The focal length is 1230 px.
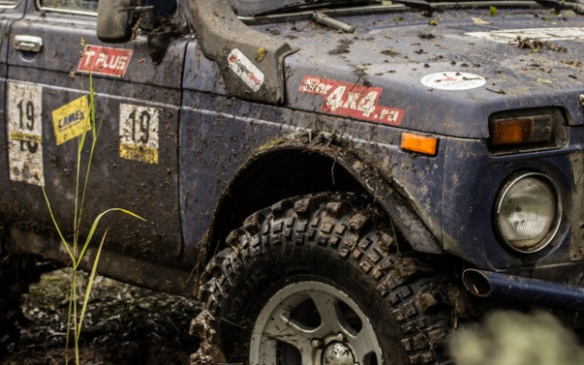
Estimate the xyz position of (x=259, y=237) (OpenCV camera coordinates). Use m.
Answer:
(-0.10, 0.17, 3.88)

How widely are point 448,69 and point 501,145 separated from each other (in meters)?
0.39

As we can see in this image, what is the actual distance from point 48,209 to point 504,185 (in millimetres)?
2249

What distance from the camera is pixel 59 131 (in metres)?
4.86

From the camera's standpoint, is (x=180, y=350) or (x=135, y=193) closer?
(x=135, y=193)

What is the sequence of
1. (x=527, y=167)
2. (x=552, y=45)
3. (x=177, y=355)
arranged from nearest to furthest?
(x=527, y=167) → (x=552, y=45) → (x=177, y=355)

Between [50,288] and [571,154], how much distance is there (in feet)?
13.1

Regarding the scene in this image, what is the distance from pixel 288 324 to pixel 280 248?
28cm

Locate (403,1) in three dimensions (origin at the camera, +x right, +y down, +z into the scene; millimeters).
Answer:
(403, -656, 4404)

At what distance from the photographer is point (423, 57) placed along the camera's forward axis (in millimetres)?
3797

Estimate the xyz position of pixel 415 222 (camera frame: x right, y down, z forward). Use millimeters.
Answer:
(350, 112, 3459)

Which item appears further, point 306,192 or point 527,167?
point 306,192

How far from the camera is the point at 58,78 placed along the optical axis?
485 cm

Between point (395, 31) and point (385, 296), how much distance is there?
108 cm

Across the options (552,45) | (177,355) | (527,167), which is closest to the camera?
(527,167)

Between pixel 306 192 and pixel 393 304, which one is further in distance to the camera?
pixel 306 192

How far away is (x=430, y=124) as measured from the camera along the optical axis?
3430 millimetres

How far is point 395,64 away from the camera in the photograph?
374 centimetres

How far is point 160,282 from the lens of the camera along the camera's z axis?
182 inches

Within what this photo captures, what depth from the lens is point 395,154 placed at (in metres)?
3.54

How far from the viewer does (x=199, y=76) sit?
13.9 feet

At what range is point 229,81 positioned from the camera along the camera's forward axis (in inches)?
161

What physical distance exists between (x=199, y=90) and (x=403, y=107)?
0.96 meters
